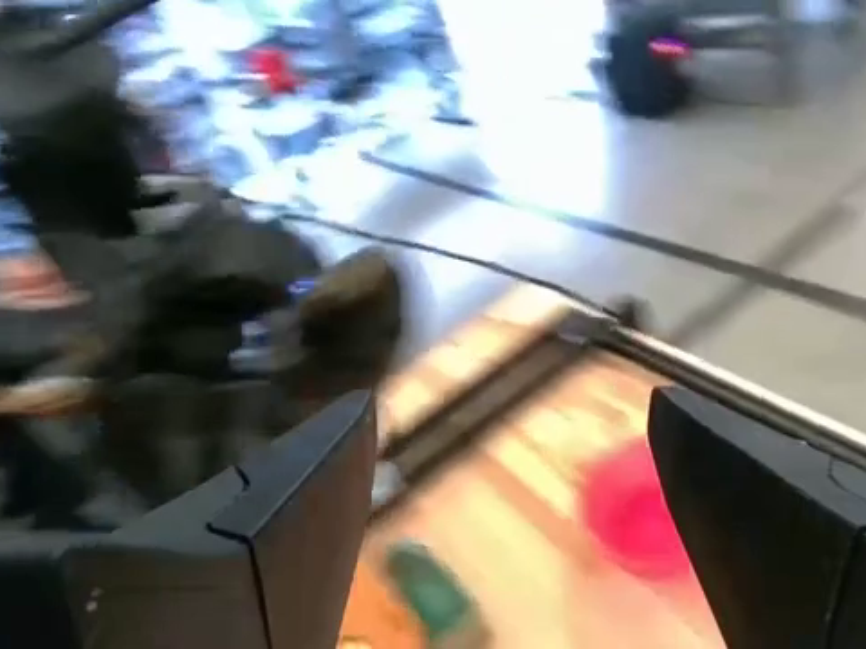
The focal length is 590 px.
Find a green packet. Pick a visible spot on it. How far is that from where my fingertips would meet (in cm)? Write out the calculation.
Where the fingertips would meet: pixel (526, 420), depth ≈ 10.9 cm
Green packet: pixel (433, 595), depth ≈ 46.1 cm
Ahead = object depth - fingertip depth = 46.1 - 10.9 = 35.2 cm
Right of the fingertips ≈ -3.8 cm
Down from the fingertips ≈ 19.8 cm
Total distance = √(ahead² + right² + down²) = √(35.2² + (-3.8)² + 19.8²) = 40.6 cm
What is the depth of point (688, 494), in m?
0.092
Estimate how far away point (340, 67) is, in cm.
415.5
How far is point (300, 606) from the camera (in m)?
0.070
